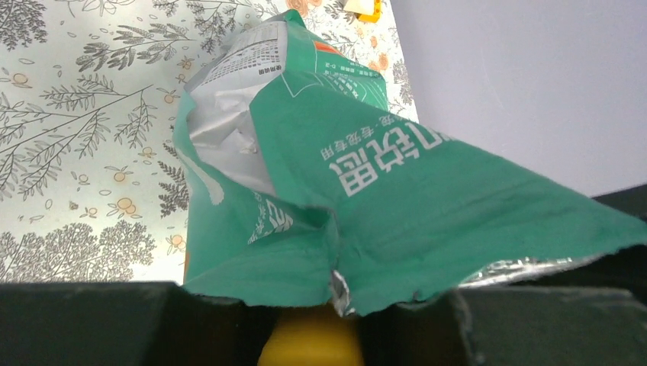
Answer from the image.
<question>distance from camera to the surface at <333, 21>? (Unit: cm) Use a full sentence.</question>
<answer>The surface at <333, 21> appears at a camera distance of 49.3 cm.</answer>
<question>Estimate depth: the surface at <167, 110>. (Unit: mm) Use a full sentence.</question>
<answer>Looking through the camera, the surface at <167, 110> is about 320 mm away.</answer>
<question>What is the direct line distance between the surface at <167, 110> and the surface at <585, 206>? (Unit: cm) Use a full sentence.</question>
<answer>The surface at <585, 206> lies at a distance from the surface at <167, 110> of about 33.3 cm.</answer>
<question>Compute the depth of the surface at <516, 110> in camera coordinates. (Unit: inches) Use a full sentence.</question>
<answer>The surface at <516, 110> is at a depth of 23.3 in.</answer>
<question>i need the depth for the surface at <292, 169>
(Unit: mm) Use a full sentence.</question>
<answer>Seen from the camera, the surface at <292, 169> lies at a depth of 109 mm.</answer>
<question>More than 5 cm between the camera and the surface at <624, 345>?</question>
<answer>No</answer>
